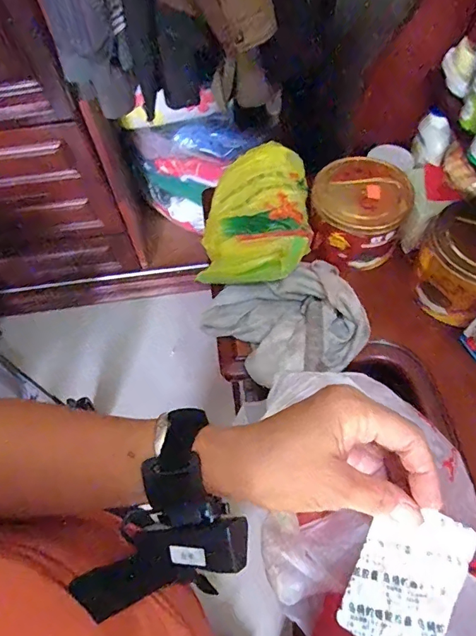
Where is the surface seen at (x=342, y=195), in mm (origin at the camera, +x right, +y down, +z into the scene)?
(146, -171, 612)

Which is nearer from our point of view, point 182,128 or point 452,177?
point 452,177

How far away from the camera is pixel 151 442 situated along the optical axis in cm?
28.0

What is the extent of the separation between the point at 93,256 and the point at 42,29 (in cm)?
65.4

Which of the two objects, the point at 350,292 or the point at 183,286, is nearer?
the point at 350,292

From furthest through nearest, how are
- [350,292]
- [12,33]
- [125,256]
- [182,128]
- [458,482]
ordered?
1. [125,256]
2. [182,128]
3. [12,33]
4. [350,292]
5. [458,482]

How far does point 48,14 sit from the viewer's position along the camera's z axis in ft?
2.809

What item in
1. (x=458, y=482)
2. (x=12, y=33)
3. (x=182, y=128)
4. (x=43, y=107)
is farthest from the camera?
(x=182, y=128)

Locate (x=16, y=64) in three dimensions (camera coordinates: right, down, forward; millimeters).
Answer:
(-491, -561, 970)

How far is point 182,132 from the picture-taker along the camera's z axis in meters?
1.219

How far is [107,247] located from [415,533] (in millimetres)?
1315

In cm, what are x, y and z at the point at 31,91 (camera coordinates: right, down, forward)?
(-44.2, -48.5, 93.9)

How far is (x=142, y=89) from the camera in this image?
1.001m

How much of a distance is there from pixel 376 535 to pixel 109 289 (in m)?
1.365

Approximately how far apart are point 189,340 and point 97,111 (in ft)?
2.651

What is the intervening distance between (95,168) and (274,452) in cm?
112.1

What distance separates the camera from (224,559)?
0.909 feet

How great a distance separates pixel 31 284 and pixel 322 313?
1.193 meters

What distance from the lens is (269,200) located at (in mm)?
614

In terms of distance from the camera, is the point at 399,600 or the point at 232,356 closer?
the point at 399,600

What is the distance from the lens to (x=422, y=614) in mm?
262

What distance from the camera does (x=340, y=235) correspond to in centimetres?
61.1

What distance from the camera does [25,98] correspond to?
95.5 centimetres
